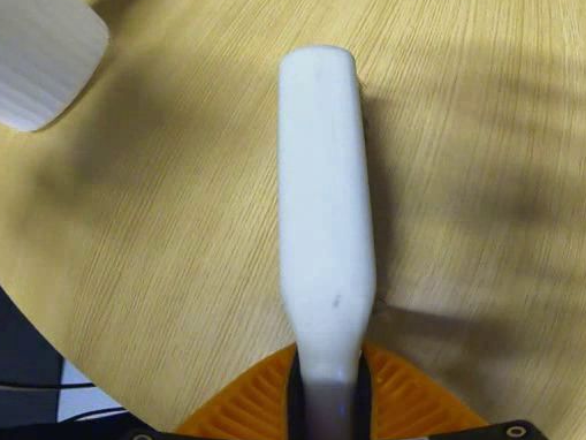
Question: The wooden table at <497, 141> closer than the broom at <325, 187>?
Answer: no

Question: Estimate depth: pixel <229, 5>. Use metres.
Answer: I'd estimate 0.231 metres.

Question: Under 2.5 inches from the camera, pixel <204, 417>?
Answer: no

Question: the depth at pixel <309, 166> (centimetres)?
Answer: It's about 11.6 centimetres away.

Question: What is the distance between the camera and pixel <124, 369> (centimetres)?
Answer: I'd say 19.3 centimetres.

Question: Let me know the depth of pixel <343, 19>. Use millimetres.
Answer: 196 millimetres or so.

